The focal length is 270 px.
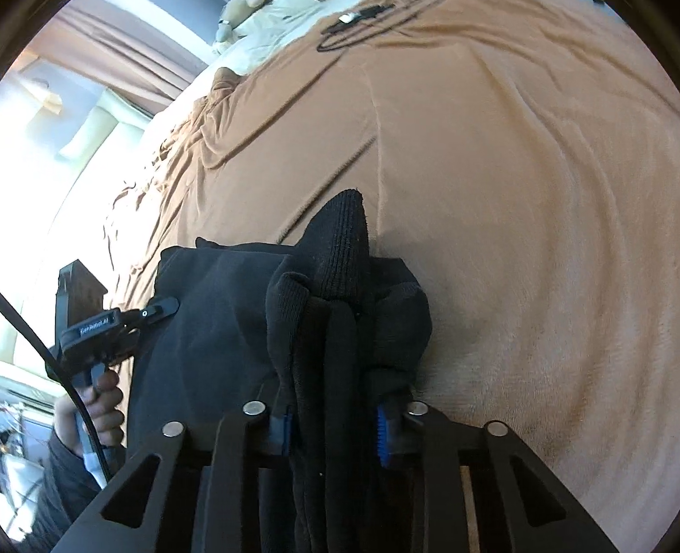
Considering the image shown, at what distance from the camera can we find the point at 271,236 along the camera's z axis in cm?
28.1

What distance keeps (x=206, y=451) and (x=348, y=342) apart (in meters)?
0.06

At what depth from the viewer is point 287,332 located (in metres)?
0.09

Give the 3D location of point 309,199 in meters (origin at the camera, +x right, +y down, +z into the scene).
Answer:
(-0.030, -0.077, 0.270)

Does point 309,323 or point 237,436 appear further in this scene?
point 309,323

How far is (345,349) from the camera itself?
0.09 m

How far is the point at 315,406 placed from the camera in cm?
8.7

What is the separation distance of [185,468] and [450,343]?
0.436 feet

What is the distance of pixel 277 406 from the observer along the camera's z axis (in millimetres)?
81

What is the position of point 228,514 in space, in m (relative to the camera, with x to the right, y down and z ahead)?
(-0.023, 0.048, 0.037)

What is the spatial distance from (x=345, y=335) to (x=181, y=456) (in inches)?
2.61

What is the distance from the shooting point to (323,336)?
3.73 inches

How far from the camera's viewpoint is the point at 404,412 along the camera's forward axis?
7.6cm

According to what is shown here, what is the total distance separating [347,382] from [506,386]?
0.08 meters

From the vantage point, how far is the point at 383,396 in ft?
0.29

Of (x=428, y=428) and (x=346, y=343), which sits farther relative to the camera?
(x=346, y=343)
